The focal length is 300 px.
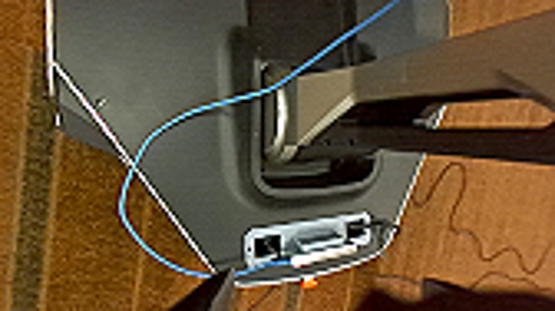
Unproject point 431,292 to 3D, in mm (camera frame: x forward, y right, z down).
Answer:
(108, 56, 50)

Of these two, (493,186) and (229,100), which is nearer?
(229,100)

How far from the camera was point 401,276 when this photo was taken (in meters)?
1.048

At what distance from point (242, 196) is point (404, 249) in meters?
0.837

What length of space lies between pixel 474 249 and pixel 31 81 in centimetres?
148.4

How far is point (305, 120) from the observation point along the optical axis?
1.026 ft

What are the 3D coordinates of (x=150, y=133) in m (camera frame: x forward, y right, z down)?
(0.372, -0.158, -0.027)

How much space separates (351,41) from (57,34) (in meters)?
0.400

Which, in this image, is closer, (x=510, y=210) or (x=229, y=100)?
(x=229, y=100)

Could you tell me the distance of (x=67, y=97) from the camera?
33.9 cm

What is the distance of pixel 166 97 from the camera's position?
1.241 feet

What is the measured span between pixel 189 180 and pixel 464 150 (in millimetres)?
311

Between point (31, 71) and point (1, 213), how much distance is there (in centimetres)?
28.0

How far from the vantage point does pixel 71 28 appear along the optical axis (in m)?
0.332

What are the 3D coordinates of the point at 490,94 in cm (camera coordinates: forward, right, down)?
(20.2, 14.4, -4.1)

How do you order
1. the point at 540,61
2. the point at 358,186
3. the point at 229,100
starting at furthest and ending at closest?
the point at 358,186, the point at 229,100, the point at 540,61

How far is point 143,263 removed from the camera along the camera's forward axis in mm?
691

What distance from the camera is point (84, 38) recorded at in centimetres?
33.9

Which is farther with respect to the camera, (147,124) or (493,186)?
(493,186)

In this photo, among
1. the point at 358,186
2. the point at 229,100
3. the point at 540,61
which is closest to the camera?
the point at 540,61

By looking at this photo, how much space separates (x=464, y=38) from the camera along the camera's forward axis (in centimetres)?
16.8

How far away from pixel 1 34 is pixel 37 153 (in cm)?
22.1

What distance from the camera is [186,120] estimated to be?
1.258 feet
